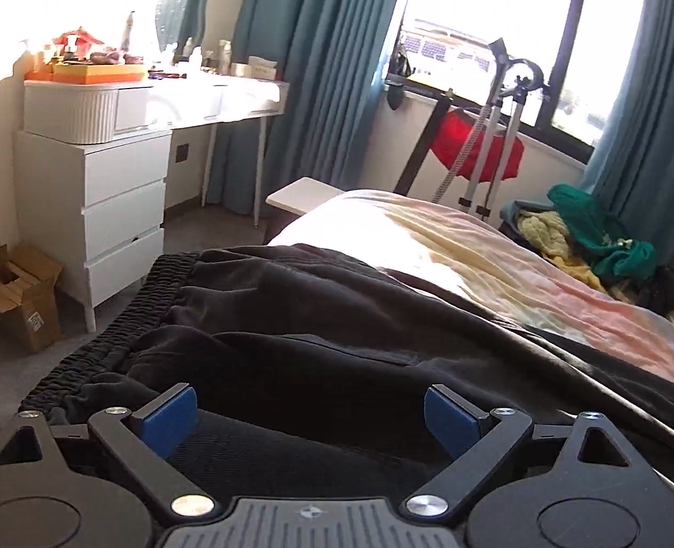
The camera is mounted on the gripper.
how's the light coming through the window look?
very bright, washed out
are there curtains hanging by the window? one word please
yes
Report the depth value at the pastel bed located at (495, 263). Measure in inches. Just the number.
26.7
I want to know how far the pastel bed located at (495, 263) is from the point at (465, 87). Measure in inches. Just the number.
59.8
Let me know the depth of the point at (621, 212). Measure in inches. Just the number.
59.9
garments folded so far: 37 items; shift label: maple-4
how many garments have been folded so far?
37 items
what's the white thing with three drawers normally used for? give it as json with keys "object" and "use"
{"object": "white drawer unit", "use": "storing clothes and small items"}
